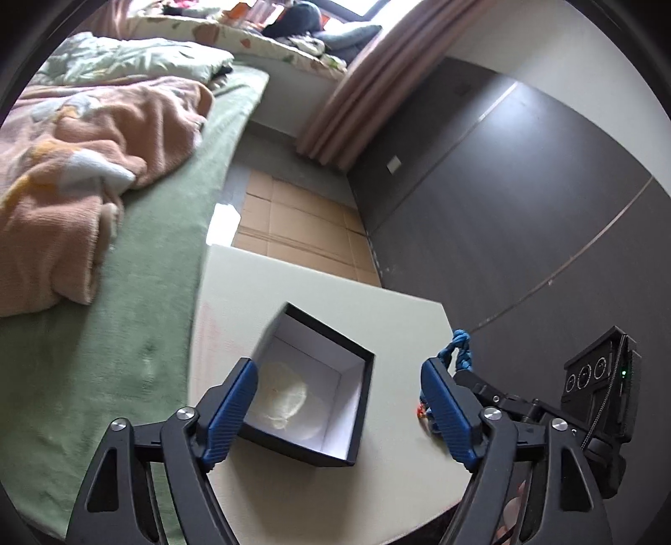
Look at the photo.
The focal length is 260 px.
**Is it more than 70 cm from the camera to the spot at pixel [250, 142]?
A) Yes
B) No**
A

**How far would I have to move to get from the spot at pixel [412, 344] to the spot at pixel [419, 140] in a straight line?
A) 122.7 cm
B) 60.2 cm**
A

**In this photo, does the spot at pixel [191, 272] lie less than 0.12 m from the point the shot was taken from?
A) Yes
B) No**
B

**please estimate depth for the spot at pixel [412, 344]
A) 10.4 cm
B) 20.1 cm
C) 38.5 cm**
C

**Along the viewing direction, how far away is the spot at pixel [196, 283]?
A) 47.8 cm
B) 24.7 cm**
B

